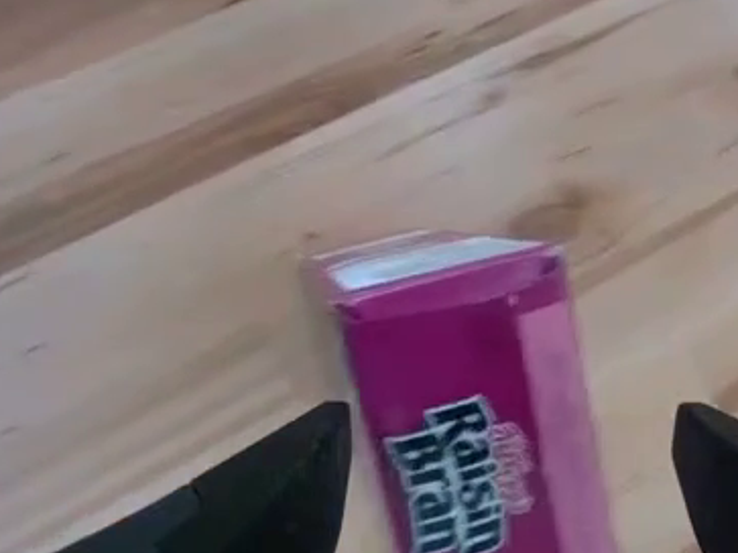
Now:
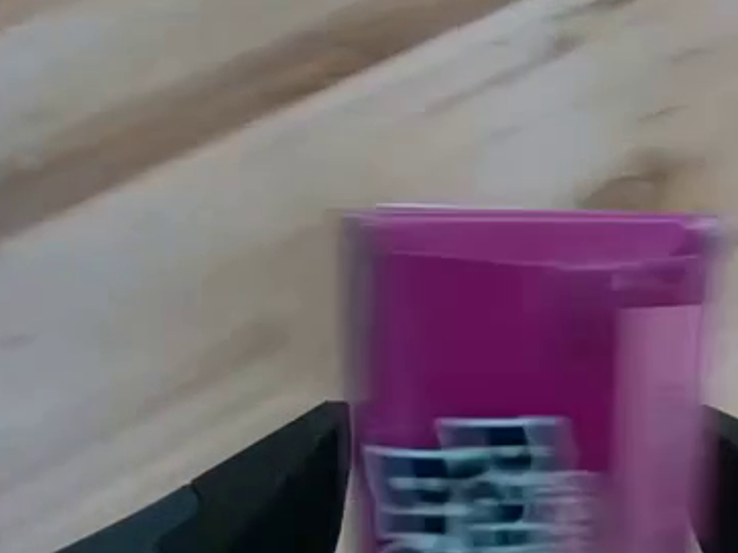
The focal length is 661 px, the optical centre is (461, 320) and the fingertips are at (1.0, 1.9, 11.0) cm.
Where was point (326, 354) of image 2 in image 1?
[306, 352]
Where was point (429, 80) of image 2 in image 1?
[386, 127]
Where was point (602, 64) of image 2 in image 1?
[527, 113]
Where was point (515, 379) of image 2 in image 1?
[456, 375]
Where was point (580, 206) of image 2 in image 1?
[511, 229]
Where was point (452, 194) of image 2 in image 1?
[406, 220]
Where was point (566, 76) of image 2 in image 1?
[498, 123]
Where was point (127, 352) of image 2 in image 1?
[135, 354]
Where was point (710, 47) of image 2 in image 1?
[614, 100]
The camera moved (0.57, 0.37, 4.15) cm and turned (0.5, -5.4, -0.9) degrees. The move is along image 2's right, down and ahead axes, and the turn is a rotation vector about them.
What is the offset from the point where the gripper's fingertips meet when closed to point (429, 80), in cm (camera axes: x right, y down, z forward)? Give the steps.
Match in image 1: (386, 127)
Lens distortion: small
With the camera's turn undone = (386, 127) rotated by (-0.5, 5.4, 0.9) degrees = (452, 134)
Shift in y = 134 − 80 = 54 px
Pixels from centre = 134 − 320 = -186 px
Depth = (focal length × move down − pixels from centre × move ahead) / shift = (661 × 0.37 − (-186) × 4.15) / 54 = (244.57 − (-771.9)) / 54 = 1016.47 / 54 = 18.8 cm
Right of the camera = (x − centre x) × depth / focal length = (429 − 461) × 18.8 / 661 = -0.9 cm
Down from the camera = (y − centre y) × depth / focal length = (80 − 320) × 18.8 / 661 = -6.8 cm
Offset = (right, down, depth) − fingertips = (-0.9, -6.8, 18.8) − (1.0, 1.9, 11.0) = (-1.9, -8.7, 7.8) cm
Between the fingers? no
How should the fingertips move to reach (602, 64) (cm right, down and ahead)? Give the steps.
Match in image 1: (527, 113)
Lens distortion: small
With the camera's turn undone = (527, 113) rotated by (-0.5, 5.4, 0.9) degrees = (594, 118)
Shift in y = 118 − 64 = 54 px
Pixels from centre = 118 − 320 = -202 px
Depth = (focal length × move down − pixels from centre × move ahead) / shift = (661 × 0.37 − (-202) × 4.15) / 54 = (244.57 − (-838.3)) / 54 = 1082.87 / 54 = 20.1 cm
Right of the camera = (x − centre x) × depth / focal length = (602 − 461) × 20.1 / 661 = 4.3 cm
Down from the camera = (y − centre y) × depth / focal length = (64 − 320) × 20.1 / 661 = -7.8 cm
Offset = (right, down, depth) − fingertips = (4.3, -7.8, 20.1) − (1.0, 1.9, 11.0) = (3.3, -9.7, 9.1) cm
Between the fingers? no
